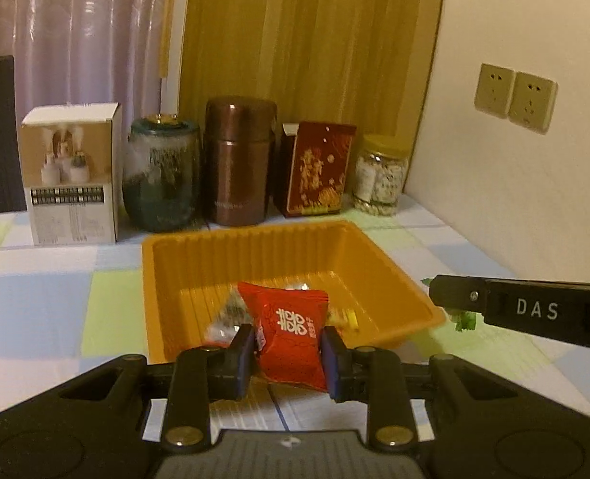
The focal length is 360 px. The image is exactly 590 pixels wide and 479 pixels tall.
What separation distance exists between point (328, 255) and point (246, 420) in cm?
25.8

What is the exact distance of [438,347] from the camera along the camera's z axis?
0.38m

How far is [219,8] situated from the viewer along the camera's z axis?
48.3 cm

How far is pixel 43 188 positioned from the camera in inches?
15.60

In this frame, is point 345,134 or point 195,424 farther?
point 345,134

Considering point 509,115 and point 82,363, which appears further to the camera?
point 509,115

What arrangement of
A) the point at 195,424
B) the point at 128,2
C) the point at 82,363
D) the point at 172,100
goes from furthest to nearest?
the point at 128,2 → the point at 172,100 → the point at 82,363 → the point at 195,424

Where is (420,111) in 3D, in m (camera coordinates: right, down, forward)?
(0.278, -0.284, 0.726)

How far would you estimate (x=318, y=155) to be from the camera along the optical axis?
0.58m

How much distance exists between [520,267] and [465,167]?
22.5cm

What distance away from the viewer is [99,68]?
3.563ft

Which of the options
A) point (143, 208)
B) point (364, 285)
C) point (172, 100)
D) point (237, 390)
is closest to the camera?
point (237, 390)

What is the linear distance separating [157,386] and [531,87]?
2.142ft

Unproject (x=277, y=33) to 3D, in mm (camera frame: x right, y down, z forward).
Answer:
(-29, -348, 538)

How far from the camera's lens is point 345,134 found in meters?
0.58

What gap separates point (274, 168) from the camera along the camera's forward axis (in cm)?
62.4

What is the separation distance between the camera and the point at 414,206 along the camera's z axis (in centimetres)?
75.4

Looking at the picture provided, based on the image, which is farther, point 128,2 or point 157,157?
point 128,2

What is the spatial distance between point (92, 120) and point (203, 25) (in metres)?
0.24

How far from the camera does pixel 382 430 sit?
0.205 feet

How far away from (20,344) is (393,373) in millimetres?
374

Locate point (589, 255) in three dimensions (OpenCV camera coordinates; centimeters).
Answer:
(44.6, 2.1, 40.9)

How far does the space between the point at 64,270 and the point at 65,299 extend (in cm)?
6.1
